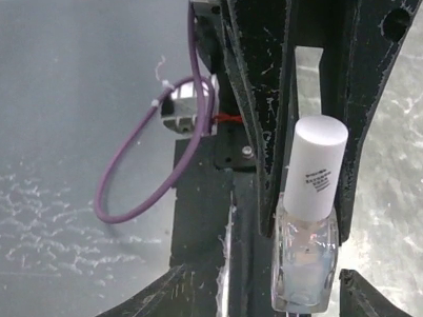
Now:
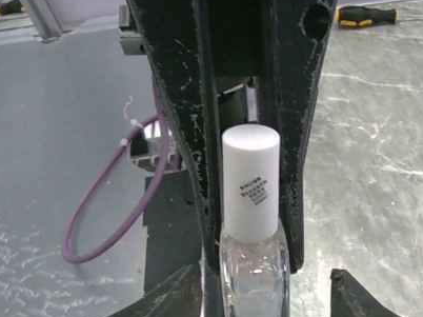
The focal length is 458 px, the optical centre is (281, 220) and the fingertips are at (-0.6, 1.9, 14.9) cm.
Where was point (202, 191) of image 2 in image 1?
[267, 167]
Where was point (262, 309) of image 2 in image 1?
[306, 278]
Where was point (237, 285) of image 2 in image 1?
[286, 255]
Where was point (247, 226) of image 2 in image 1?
[305, 208]
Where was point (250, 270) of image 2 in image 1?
[301, 245]
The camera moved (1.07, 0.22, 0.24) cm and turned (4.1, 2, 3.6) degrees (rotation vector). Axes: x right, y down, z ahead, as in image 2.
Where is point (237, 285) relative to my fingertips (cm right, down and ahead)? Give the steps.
Same point in image 1: (286, 255)
Lens distortion: small
With the camera's turn undone = (286, 255) rotated by (-4.1, -2, -3.6) degrees = (273, 288)
Disparity in x = 273 - 237 = 36 px
Pixels from centre = 273 - 281 = -8 px
Depth = (focal length × move right - pixels from centre × move ahead) / disparity = (458 × 1.07 - (-8) × 0.24) / 36 = (490.06 - (-1.92)) / 36 = 491.98 / 36 = 13.7 cm
Right of the camera = (x - centre x) × depth / focal length = (237 - 281) × 13.7 / 458 = -1.3 cm
Down from the camera = (y - centre y) × depth / focal length = (285 - 220) × 13.7 / 458 = 1.9 cm
Offset = (right, down, depth) - fingertips = (-1.3, 1.9, 13.7) - (-0.6, 1.9, 14.9) = (-0.7, 0.0, -1.2) cm
Between the fingers? yes
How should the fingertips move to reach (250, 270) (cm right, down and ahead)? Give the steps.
Same point in image 1: (301, 245)
Lens distortion: small
With the camera's turn undone = (301, 245) rotated by (-4.1, -2, -3.6) degrees = (288, 277)
Disparity in x = 288 - 250 = 38 px
Pixels from centre = 288 - 281 = 7 px
Depth = (focal length × move right - pixels from centre × move ahead) / disparity = (458 × 1.07 - 7 × 0.24) / 38 = (490.06 - 1.68) / 38 = 488.38 / 38 = 12.9 cm
Right of the camera = (x - centre x) × depth / focal length = (250 - 281) × 12.9 / 458 = -0.9 cm
Down from the camera = (y - centre y) × depth / focal length = (270 - 220) × 12.9 / 458 = 1.4 cm
Offset = (right, down, depth) - fingertips = (-0.9, 1.4, 12.9) - (-0.6, 1.9, 14.9) = (-0.3, -0.5, -2.0) cm
Between the fingers? no
